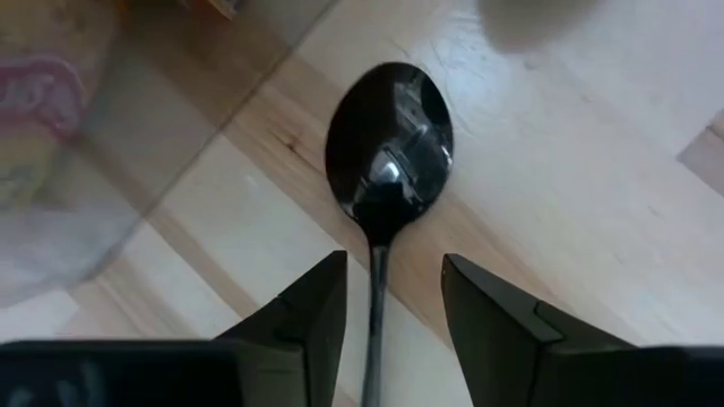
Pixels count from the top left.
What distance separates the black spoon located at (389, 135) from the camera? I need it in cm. It's roughly 11.4 cm from the lens.
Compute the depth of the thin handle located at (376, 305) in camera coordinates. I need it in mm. 119 mm.
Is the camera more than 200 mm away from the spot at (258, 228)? no
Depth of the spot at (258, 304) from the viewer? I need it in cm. It's about 12.8 cm away.
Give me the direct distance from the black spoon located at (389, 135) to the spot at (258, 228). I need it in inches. About 2.2 in, straight-line.
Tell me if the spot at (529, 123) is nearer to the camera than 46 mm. no
